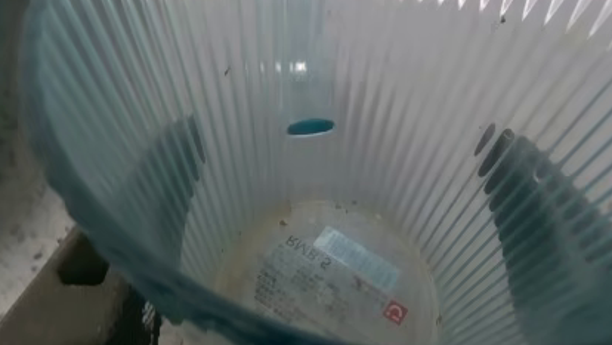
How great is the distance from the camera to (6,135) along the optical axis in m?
0.188

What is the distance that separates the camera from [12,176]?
180 millimetres

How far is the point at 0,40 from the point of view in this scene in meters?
0.212

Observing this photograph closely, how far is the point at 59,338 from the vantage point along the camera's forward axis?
6.9 centimetres

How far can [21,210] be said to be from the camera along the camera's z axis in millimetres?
173
